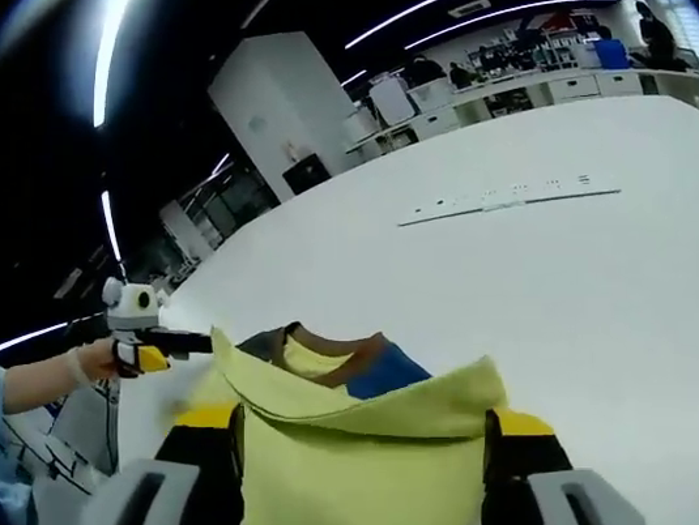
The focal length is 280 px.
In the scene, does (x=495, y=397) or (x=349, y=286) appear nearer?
(x=495, y=397)

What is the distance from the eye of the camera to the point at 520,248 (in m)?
0.209

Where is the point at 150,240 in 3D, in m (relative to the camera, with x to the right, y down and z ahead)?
(-4.219, -0.534, 4.752)

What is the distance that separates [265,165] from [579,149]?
324.1cm

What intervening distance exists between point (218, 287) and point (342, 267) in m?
0.506

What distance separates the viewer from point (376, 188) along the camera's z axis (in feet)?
1.978

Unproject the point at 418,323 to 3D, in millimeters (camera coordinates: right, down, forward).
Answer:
(56, 49, 214)

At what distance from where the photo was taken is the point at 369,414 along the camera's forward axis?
0.135 m

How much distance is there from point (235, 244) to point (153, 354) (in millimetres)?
981

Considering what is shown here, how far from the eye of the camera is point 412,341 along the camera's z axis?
0.662 ft

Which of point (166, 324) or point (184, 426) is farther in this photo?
point (166, 324)

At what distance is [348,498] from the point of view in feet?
0.362

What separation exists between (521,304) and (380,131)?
247.6cm

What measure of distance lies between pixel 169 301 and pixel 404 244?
1.402m

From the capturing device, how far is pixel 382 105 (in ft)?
6.864

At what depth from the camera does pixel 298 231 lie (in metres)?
0.669

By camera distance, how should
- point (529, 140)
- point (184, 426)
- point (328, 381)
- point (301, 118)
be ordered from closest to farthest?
point (184, 426) < point (328, 381) < point (529, 140) < point (301, 118)

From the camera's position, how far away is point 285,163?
9.507 ft

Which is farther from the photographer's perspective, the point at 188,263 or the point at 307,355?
the point at 188,263

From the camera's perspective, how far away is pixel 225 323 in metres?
0.464

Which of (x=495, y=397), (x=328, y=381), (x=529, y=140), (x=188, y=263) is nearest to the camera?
(x=495, y=397)

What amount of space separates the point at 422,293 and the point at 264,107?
3.055 metres

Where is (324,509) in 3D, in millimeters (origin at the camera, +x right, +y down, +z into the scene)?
(-16, 138, 108)
